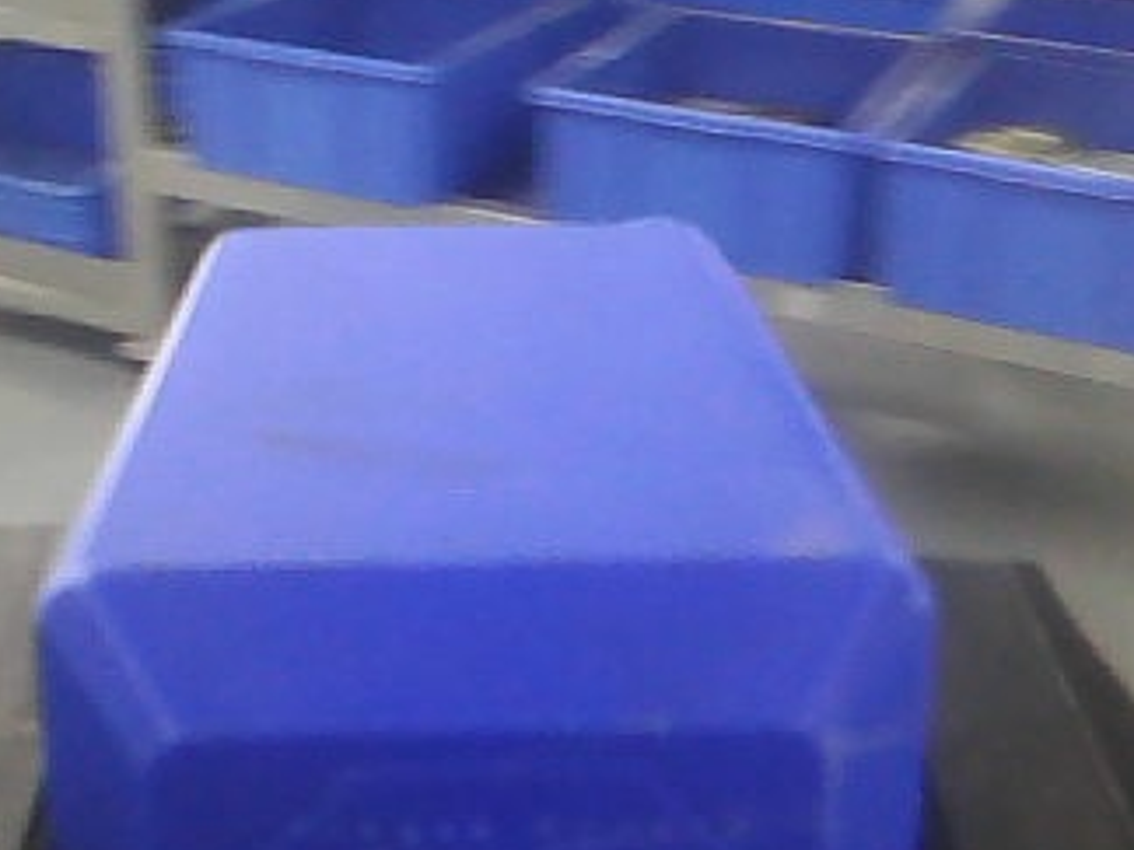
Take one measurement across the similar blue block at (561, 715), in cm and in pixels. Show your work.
True span: about 4.3 cm
Edges: (43, 715), (929, 715)
Span in the image = 929 - 43 = 886 px
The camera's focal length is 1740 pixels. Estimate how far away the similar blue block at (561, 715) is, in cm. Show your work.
Distance = focal length * true span / span in the image = 1740 * 4.3 / 886 = 8.4 cm
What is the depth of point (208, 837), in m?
0.082
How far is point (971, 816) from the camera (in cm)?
8.9
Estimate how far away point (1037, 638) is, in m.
0.102
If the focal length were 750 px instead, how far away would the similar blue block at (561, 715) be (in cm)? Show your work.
Distance = focal length * true span / span in the image = 750 * 4.3 / 886 = 3.6 cm
